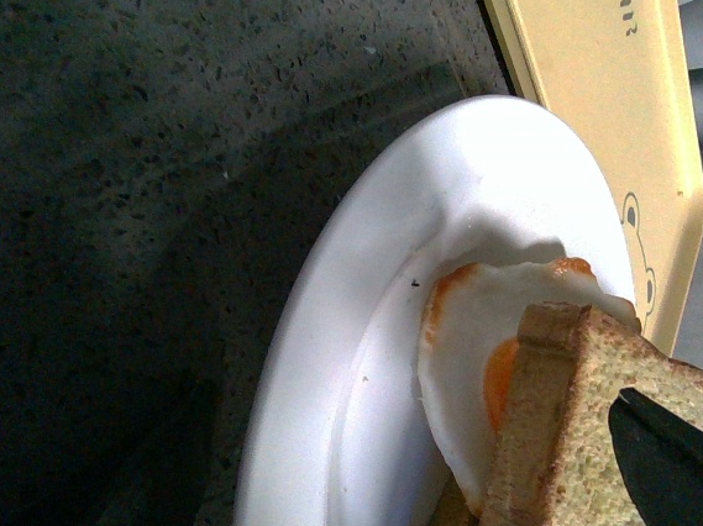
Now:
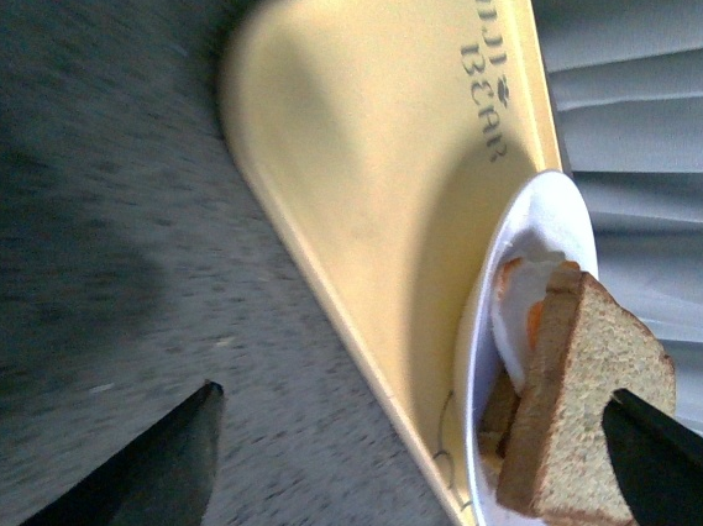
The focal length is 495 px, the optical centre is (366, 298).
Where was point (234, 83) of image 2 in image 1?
out of view
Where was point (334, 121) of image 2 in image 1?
out of view
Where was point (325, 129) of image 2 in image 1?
out of view
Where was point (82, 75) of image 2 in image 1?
out of view
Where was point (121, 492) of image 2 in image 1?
on the gripper
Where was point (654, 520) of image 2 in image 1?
on the gripper
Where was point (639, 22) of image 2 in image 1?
out of view
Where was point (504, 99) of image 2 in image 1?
out of view
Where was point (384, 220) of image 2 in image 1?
[564, 59]
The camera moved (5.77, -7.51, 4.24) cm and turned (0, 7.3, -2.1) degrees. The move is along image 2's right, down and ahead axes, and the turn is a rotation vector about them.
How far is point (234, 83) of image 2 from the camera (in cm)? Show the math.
Same point in image 1: out of view, so can't triangulate
Depth by eye ≈ 12.6 cm
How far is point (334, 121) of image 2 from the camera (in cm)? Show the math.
Same point in image 1: out of view, so can't triangulate
Depth by eye ≈ 16.3 cm
